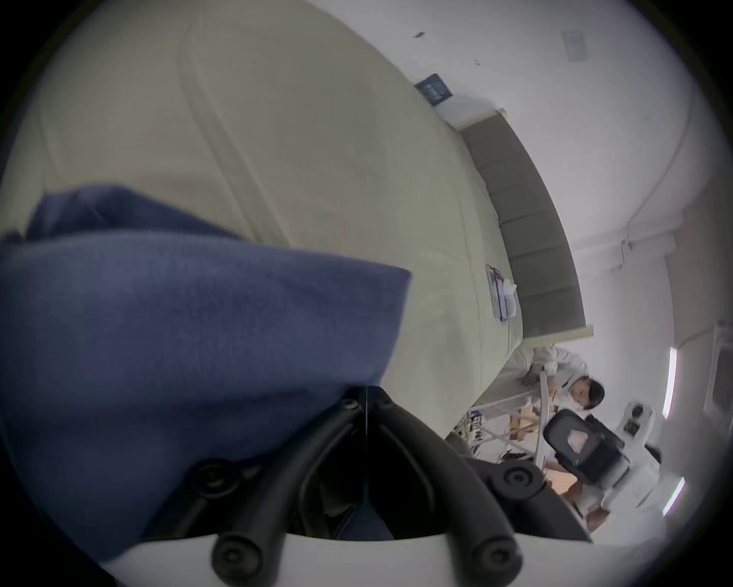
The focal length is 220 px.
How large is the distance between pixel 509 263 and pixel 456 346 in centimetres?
67.6

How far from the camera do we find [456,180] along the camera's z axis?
458mm

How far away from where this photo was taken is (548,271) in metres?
0.64

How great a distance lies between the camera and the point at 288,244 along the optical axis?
0.365 ft

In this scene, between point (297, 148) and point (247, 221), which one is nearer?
point (247, 221)

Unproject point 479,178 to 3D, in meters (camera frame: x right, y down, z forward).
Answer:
(0.491, -0.507, 0.779)

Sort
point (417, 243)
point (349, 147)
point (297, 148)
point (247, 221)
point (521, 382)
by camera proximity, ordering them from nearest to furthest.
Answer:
point (247, 221)
point (297, 148)
point (349, 147)
point (417, 243)
point (521, 382)

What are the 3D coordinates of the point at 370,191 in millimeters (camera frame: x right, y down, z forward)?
(3, -90, 176)

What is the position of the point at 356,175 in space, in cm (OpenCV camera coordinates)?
(-0.8, -10.0, 16.5)

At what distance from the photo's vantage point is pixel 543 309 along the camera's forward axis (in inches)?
25.34

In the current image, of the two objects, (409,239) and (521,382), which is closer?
(409,239)

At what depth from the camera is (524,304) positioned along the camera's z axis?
0.70m

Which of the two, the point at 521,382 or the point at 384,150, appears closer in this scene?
the point at 384,150

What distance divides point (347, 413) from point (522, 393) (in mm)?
1358

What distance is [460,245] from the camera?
0.35 meters

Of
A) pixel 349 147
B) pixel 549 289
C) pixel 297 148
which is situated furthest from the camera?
pixel 549 289

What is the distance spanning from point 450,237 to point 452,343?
6.49 inches

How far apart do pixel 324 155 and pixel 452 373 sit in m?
0.27

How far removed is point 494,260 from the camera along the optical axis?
1.981 ft

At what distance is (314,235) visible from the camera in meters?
0.13

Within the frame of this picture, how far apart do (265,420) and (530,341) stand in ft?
3.02

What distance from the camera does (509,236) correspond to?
0.75 meters

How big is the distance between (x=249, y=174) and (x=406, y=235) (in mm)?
153
